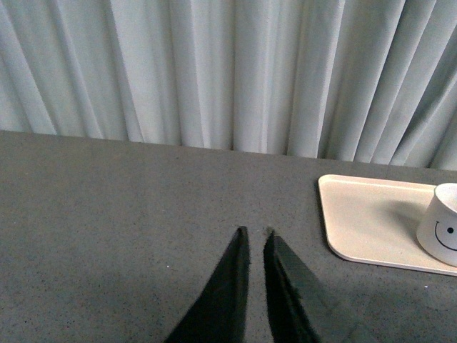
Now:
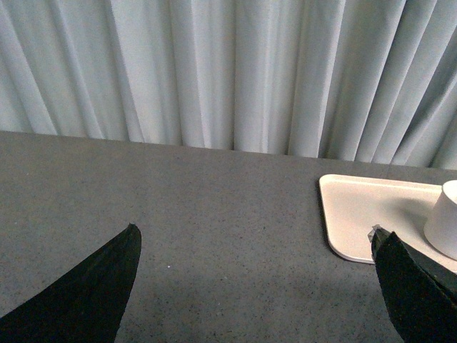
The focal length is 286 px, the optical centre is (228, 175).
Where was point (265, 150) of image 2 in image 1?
[264, 150]
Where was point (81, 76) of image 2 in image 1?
[81, 76]
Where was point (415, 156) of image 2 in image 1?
[414, 157]
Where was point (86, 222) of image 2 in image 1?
[86, 222]
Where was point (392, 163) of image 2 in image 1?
[391, 163]
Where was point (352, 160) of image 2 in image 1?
[351, 160]
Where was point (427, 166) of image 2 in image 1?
[426, 166]
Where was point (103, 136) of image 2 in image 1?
[103, 136]
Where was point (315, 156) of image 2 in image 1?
[315, 157]
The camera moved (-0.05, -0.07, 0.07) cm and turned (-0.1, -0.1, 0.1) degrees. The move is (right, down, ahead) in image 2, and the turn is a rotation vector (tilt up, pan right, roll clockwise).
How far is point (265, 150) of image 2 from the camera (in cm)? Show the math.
In image 1: (264, 150)
Lens distortion: small
Corrected for the turn = (264, 150) rotated by (0.1, 0.1, -0.1) degrees = (264, 149)
Disparity in x = 264 - 265 = -1 px, too small to triangulate
Depth by eye ~ 69.8 cm
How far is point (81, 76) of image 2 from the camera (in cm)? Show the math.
In image 1: (81, 76)
Lens distortion: small
Corrected for the turn = (81, 76) rotated by (0.1, 0.1, -0.1) degrees = (81, 76)
Disparity in x = 81 - 81 = 0 px, too small to triangulate
Depth by eye ~ 63.1 cm
